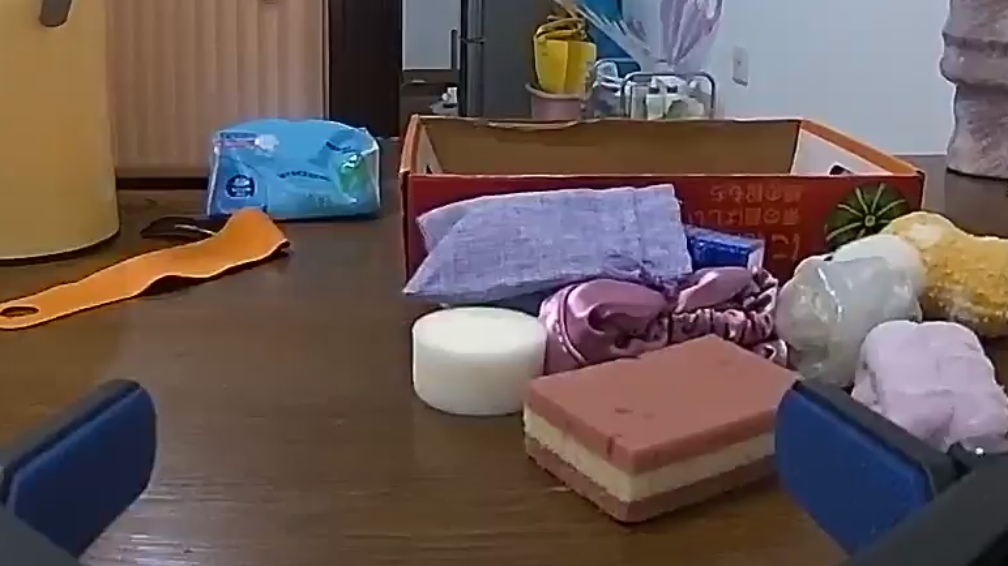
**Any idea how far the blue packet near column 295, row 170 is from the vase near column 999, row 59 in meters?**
0.680

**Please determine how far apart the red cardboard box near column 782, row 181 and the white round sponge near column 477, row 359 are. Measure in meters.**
0.254

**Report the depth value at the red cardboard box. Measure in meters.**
0.568

